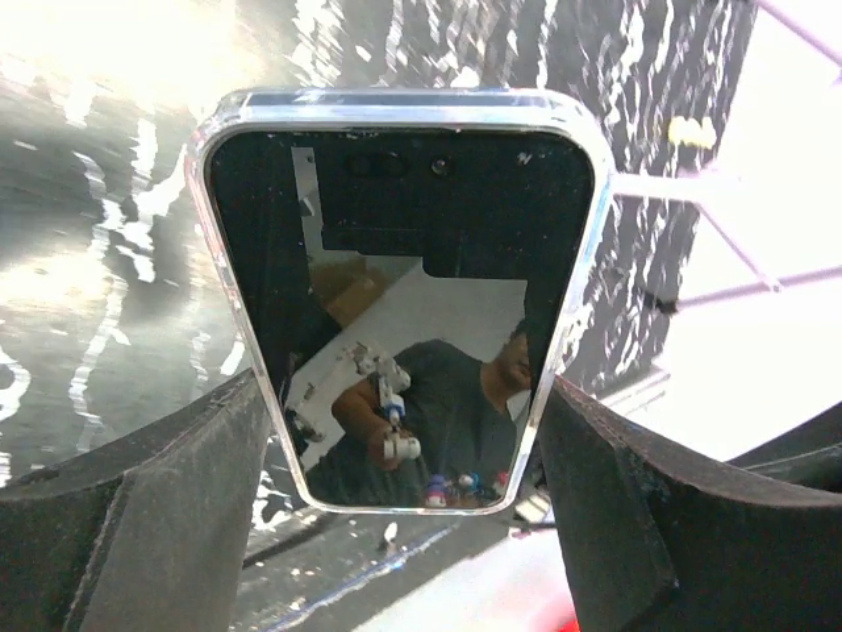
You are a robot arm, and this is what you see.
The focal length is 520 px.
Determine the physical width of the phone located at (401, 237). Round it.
Around 7 cm.
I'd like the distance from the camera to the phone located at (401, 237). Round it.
Around 10 cm.
